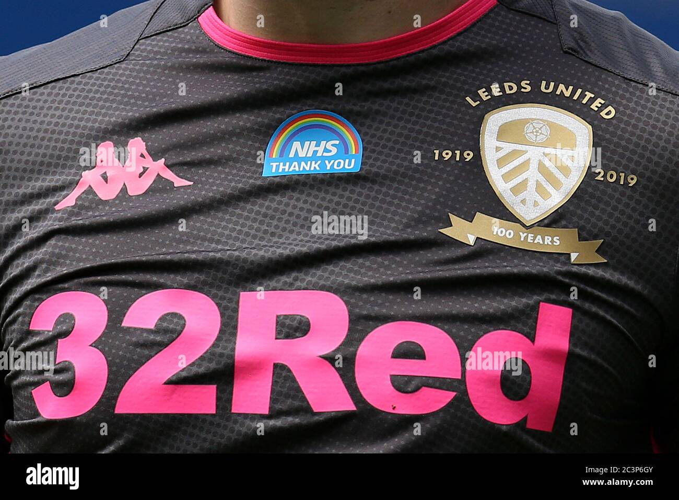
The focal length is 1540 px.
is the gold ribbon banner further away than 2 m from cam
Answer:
No.
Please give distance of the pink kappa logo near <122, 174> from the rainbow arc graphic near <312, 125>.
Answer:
0.109 m or so.
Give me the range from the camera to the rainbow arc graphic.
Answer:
Looks like 0.847 m.
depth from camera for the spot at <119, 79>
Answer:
Approximately 0.880 m.
